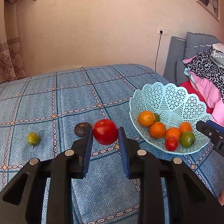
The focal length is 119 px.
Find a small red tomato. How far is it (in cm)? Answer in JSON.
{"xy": [171, 143], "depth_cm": 18.8}
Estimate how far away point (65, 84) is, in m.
0.413
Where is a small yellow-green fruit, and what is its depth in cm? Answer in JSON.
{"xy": [33, 138], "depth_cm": 20.8}
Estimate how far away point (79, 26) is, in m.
0.914
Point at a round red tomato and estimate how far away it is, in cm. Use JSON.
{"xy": [105, 132], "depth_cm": 12.0}
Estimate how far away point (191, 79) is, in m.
1.135
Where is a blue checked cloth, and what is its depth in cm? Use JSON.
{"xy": [67, 98], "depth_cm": 34.4}
